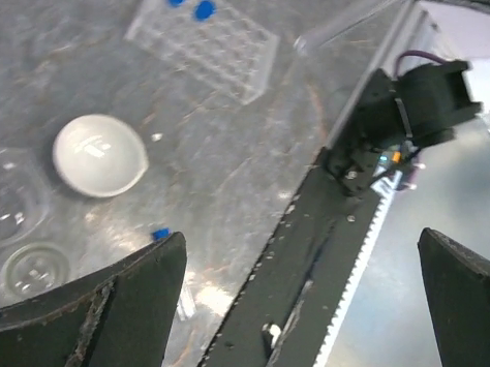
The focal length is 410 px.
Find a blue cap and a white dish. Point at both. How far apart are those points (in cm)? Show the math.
Blue cap: pixel (205, 9), depth: about 32.5 cm
White dish: pixel (99, 154), depth: about 32.2 cm
Difference in the image plane: about 14.4 cm
Depth difference = 32.5 - 32.2 = 0.3 cm
Straight-line distance = sqrt(difference in the image plane^2 + depth difference^2) = sqrt(14.4^2 + 0.3^2) = 14.4 cm
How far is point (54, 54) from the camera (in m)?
0.328
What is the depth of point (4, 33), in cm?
30.9
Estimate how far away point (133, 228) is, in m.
0.342
